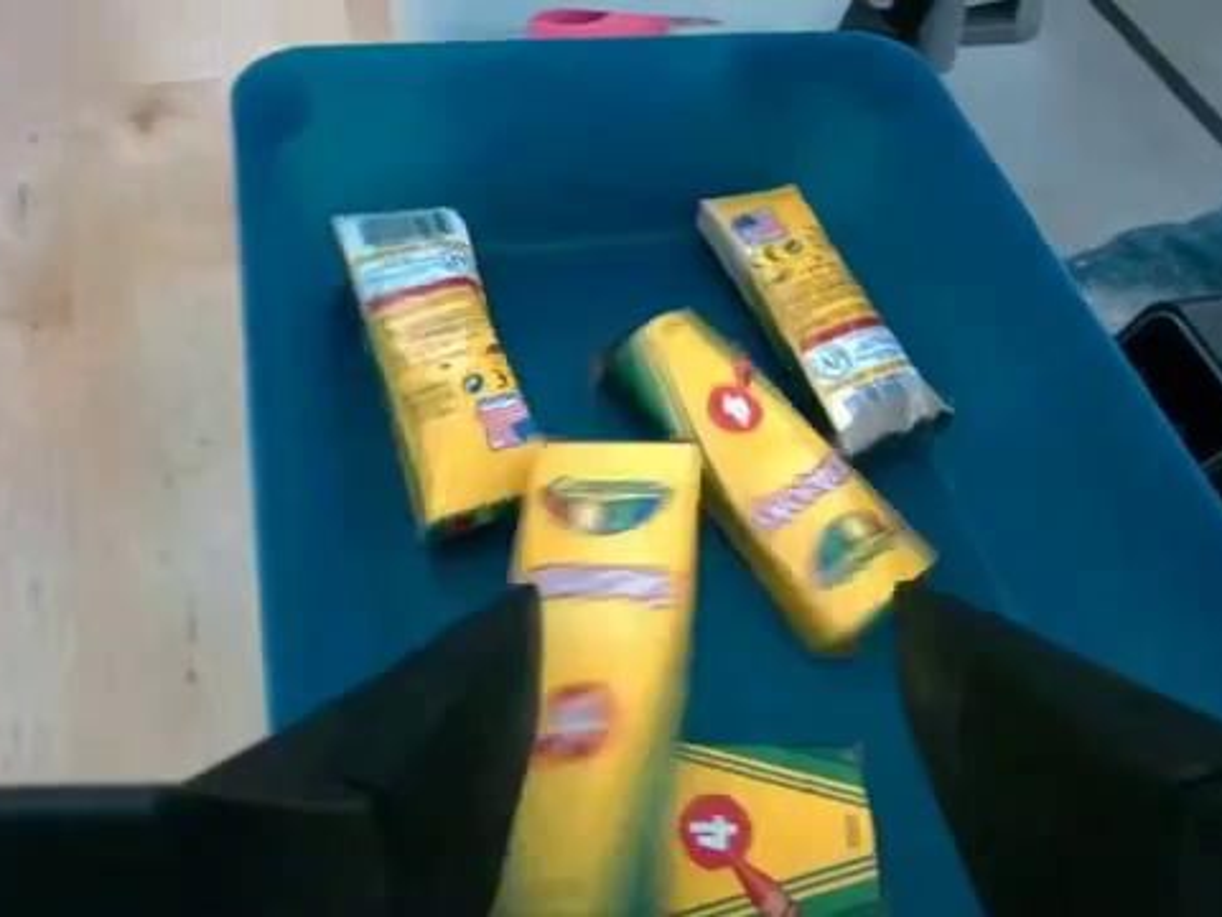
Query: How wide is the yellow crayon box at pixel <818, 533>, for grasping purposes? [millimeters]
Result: roughly 37mm
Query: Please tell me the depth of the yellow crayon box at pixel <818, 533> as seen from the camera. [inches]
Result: I'd estimate 8.1in.
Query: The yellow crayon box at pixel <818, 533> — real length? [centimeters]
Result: It's 9.6cm long.
